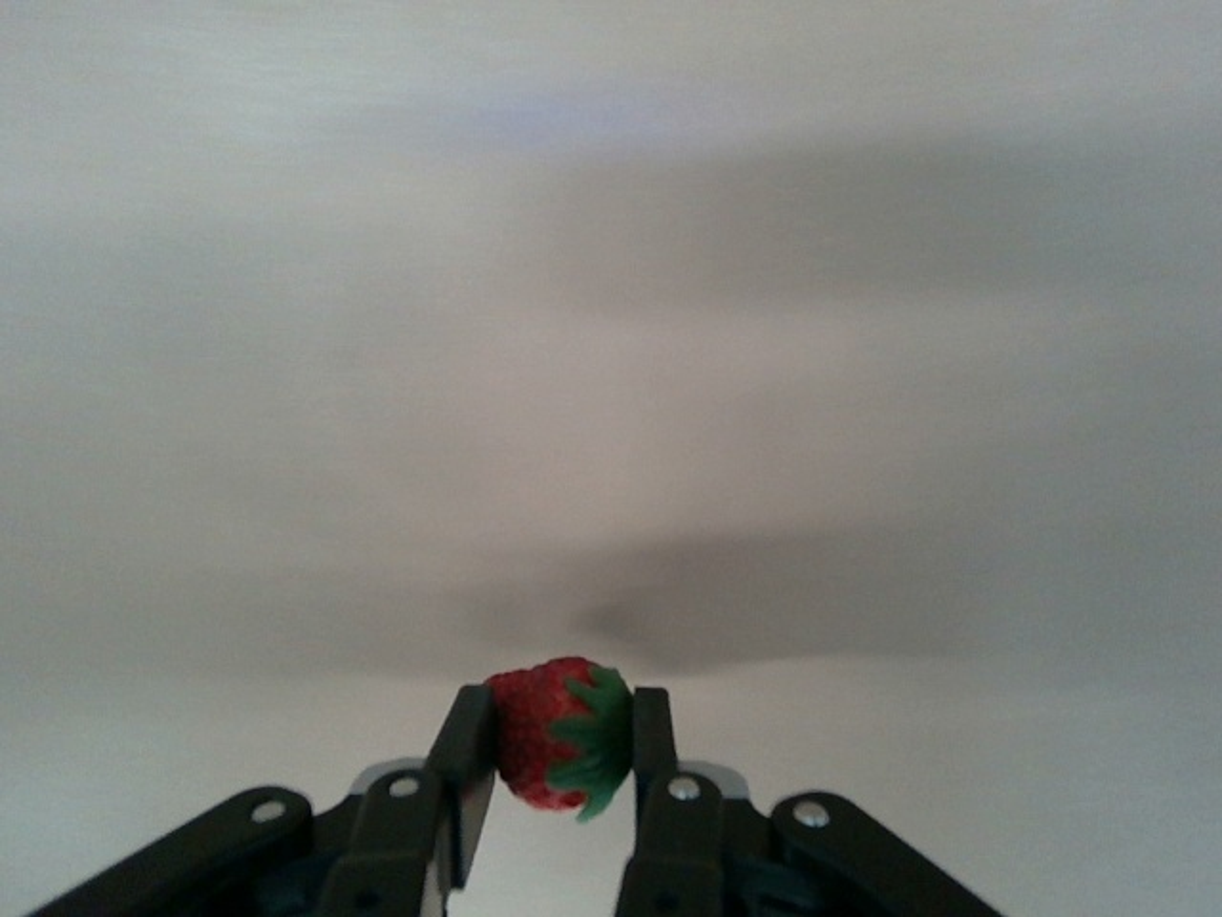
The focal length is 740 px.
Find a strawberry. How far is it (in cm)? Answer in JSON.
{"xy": [562, 707], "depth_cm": 14.3}
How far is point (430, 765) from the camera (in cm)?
12.6
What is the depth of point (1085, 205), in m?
0.152
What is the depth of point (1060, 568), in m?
0.186
